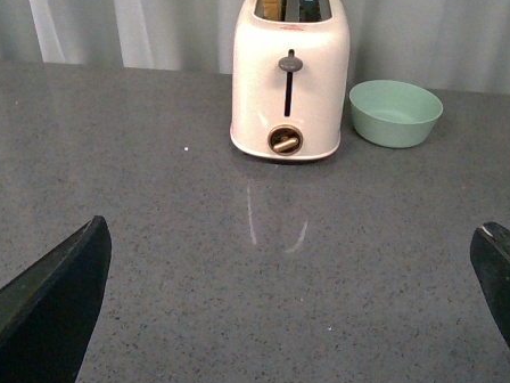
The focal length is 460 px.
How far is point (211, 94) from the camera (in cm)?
71.2
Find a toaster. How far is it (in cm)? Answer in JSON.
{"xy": [288, 75], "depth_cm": 47.2}
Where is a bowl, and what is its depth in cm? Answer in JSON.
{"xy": [396, 111], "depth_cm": 65.6}
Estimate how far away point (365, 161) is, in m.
0.558
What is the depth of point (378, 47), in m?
0.727
